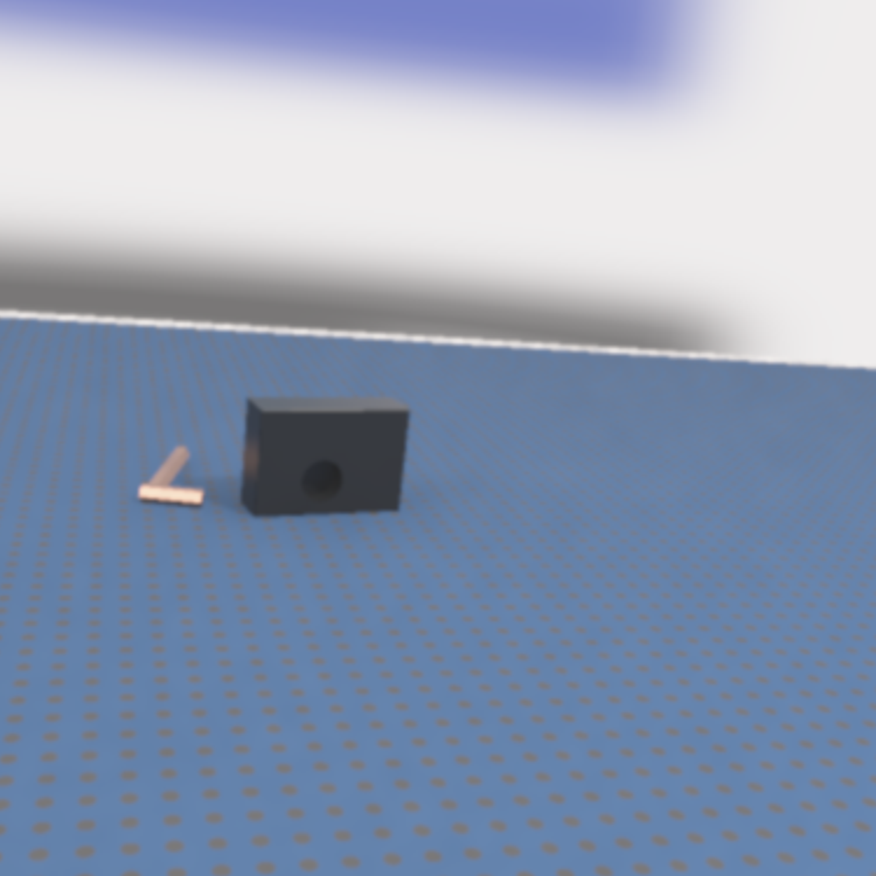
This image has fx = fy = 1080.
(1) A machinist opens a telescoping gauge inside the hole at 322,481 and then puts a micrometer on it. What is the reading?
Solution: 19 mm
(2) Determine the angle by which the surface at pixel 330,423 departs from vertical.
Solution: 0°
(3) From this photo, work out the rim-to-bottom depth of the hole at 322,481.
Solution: 10 mm
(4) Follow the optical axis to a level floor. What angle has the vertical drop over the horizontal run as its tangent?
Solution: 15°
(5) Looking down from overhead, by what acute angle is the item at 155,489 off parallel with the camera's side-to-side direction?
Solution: 89°
